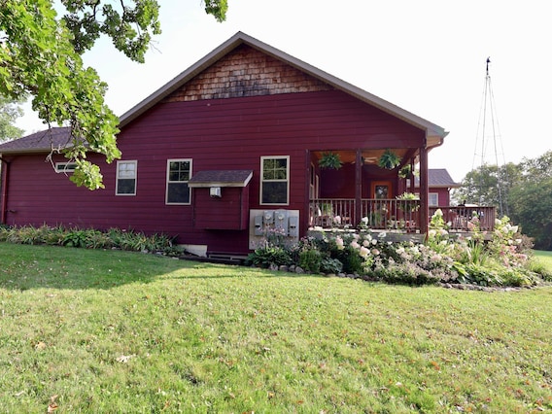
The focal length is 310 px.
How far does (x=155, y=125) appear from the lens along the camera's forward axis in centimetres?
1024

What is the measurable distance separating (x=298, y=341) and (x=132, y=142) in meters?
9.36

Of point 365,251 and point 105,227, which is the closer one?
point 365,251

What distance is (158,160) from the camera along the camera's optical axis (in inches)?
398

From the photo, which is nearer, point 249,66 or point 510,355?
point 510,355

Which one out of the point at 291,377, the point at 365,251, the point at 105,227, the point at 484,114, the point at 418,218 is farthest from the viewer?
the point at 484,114

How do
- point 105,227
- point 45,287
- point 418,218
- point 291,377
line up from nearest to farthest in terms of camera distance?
point 291,377, point 45,287, point 418,218, point 105,227

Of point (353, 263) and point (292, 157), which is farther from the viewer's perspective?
point (292, 157)

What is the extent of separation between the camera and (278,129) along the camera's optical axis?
938 cm

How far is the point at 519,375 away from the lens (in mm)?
2889

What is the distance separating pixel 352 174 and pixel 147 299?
32.0 feet

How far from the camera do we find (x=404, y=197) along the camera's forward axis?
941 centimetres

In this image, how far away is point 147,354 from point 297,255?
547 centimetres

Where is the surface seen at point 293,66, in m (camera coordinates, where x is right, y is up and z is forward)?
(0.53, 4.14, 9.19)

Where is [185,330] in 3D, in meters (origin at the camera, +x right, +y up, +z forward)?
(-1.00, -1.36, 3.40)

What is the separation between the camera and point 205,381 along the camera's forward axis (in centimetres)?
254

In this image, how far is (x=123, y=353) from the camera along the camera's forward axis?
2912 millimetres

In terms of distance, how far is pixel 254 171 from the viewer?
9436mm

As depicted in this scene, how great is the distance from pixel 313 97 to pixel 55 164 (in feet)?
30.1

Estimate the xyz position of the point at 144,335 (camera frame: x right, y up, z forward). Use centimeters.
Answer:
(-138, -135, 325)

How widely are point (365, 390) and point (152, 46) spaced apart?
845 centimetres

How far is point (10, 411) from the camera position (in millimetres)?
2068

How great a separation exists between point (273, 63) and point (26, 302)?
8528 millimetres
